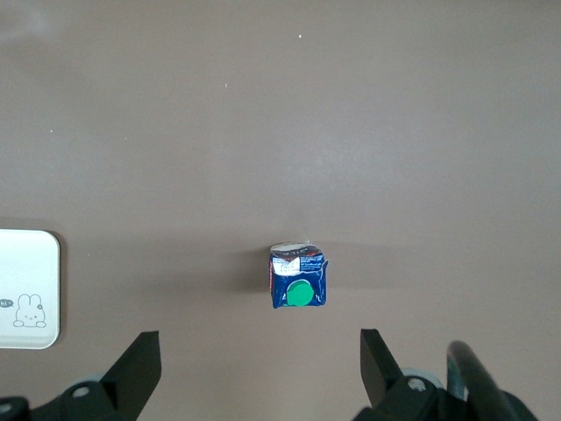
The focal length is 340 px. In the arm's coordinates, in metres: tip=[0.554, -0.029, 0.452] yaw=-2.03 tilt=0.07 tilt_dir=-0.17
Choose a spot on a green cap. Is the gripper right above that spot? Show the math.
Green cap: pixel (301, 291)
Spot straight below the gripper: (279, 232)
Error right in the picture ≈ 0.030 m
Error up in the picture ≈ -0.051 m
Picture right, in the arm's axes = (cos(yaw), sin(yaw)) = (cos(-2.03), sin(-2.03)) = (-0.443, -0.896)
Picture up, in the arm's axes = (-sin(yaw), cos(yaw)) = (0.896, -0.443)
Move = error right * picture right + error up * picture up = 0.030 * (-0.443, -0.896) + (-0.051) * (0.896, -0.443) = (-0.059, -0.004) m
Target = tip + move = (0.554, -0.029) + (-0.059, -0.004) = (0.495, -0.033) m
Length of the move = sqrt((-0.059)^2 + (-0.004)^2) = 0.059 m
Lined up (within 0.02 m)? 0.059 >= 0.02, so no
